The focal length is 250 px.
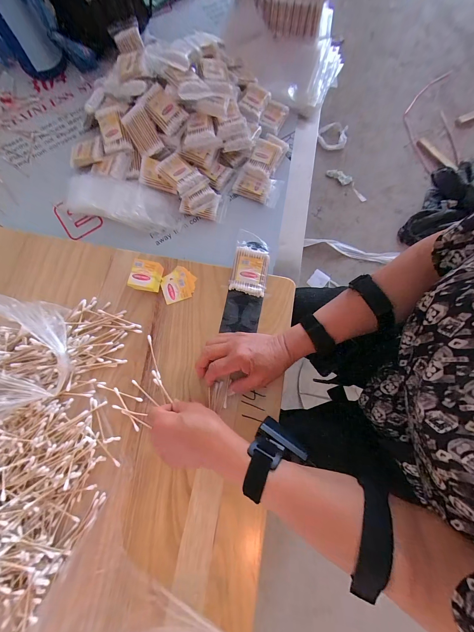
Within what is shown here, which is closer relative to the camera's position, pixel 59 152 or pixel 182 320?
pixel 182 320

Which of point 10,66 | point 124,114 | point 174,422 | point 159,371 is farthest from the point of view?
point 10,66

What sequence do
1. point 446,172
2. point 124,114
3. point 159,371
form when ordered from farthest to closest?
1. point 446,172
2. point 124,114
3. point 159,371

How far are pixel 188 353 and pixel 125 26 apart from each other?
72.3 cm

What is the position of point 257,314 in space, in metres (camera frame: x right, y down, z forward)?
(0.033, -0.003, 0.410)

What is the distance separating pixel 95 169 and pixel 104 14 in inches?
13.64

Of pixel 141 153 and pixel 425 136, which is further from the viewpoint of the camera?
pixel 425 136

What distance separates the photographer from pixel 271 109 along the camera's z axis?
1.818ft

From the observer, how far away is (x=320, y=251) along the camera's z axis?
39.47 inches

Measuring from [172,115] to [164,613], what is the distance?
760mm

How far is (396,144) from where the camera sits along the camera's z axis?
110.1 centimetres

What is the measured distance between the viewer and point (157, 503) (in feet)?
1.12

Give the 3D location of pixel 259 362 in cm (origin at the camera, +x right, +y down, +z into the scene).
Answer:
(3.0, 6.3, 33.2)

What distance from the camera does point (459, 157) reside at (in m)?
1.08

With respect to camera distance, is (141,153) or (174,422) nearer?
(174,422)

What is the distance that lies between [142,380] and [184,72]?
0.52 m

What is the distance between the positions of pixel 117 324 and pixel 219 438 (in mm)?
238

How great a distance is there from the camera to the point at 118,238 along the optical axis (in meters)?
0.48

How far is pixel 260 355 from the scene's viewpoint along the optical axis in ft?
1.10

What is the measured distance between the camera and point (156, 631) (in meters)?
0.30

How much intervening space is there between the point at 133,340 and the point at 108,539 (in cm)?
26.3

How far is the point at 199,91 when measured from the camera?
1.431 ft

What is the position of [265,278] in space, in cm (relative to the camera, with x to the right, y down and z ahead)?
(4.7, -6.3, 41.5)
